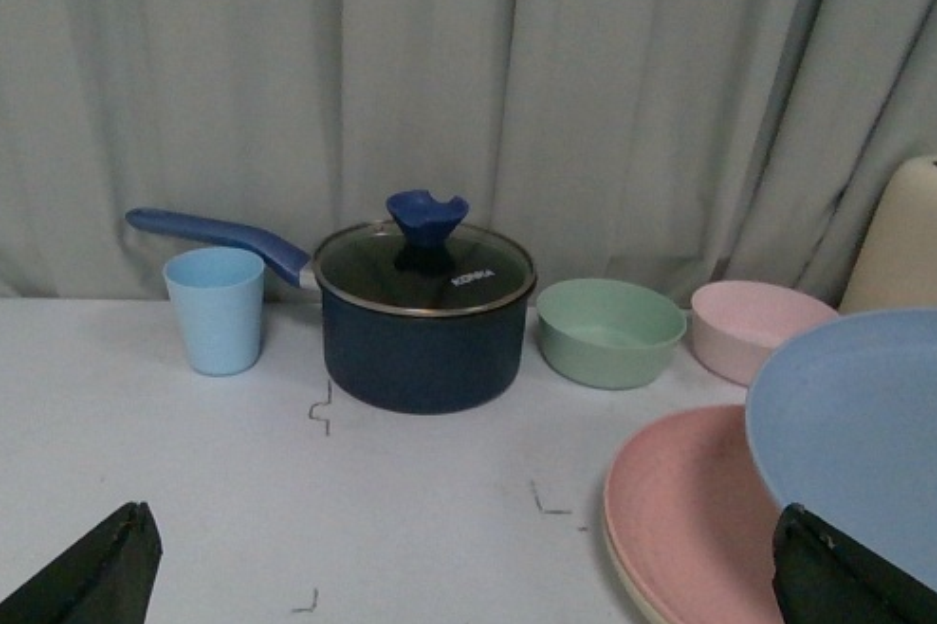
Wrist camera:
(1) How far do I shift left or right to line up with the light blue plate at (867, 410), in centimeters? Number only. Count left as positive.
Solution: -25.3
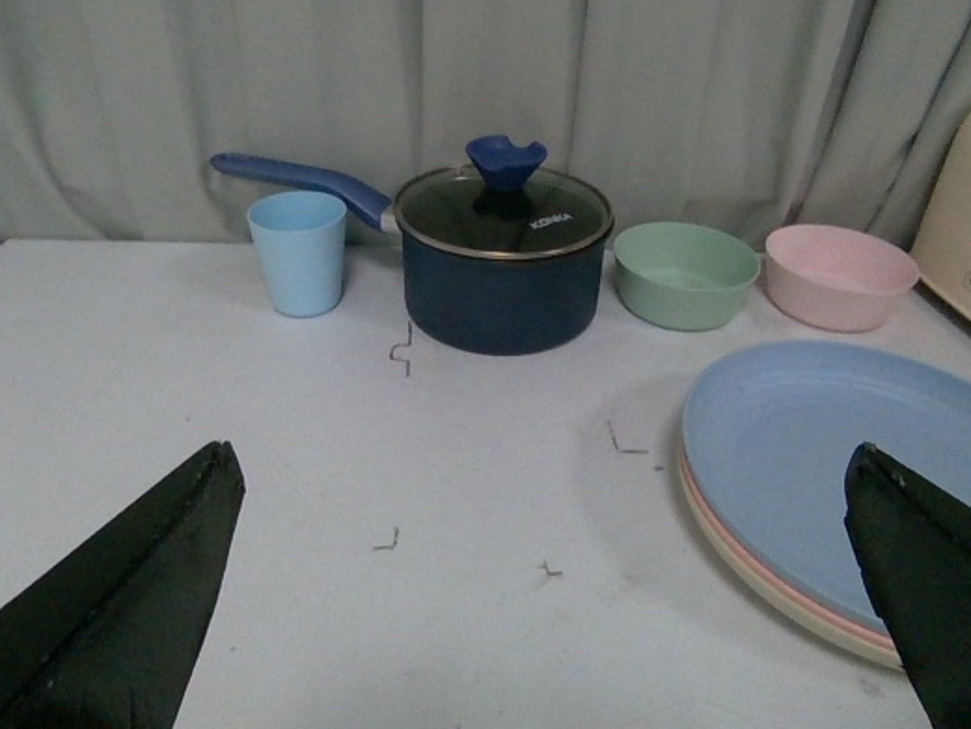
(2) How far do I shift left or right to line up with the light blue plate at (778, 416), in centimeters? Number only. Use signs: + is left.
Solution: -20.0
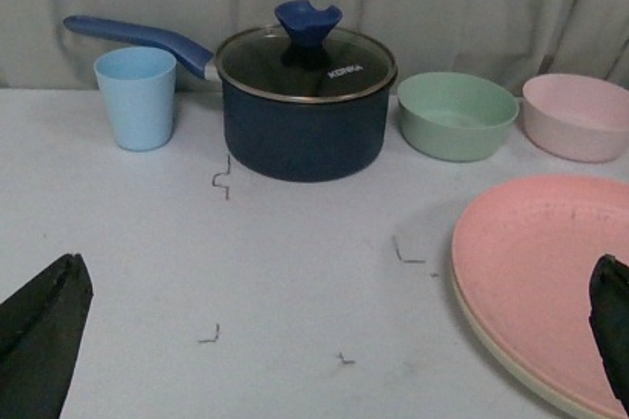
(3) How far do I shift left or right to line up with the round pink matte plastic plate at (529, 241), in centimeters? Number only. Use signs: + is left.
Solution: -19.5
